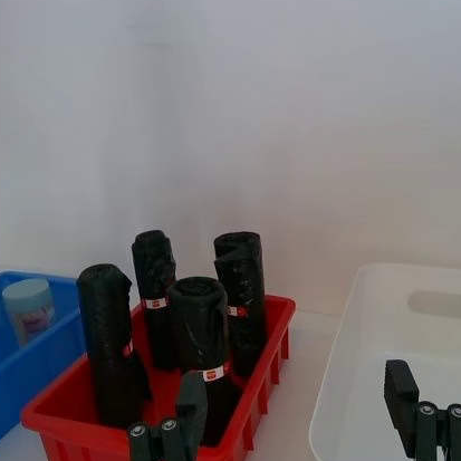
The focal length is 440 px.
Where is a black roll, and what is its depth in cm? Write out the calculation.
Location: (119, 376)
Opposite edges: (87, 350), (130, 343)
Span in pixels = √((130 - 87)² + (350 - 343)²) = 44 px
Real span ≈ 3.6 cm
Distance from the camera = focal length · real span / span in pixels = 440 · 3.6 / 44 = 36.0 cm
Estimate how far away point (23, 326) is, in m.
0.51
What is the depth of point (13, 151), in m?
0.66
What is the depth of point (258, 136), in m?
0.55
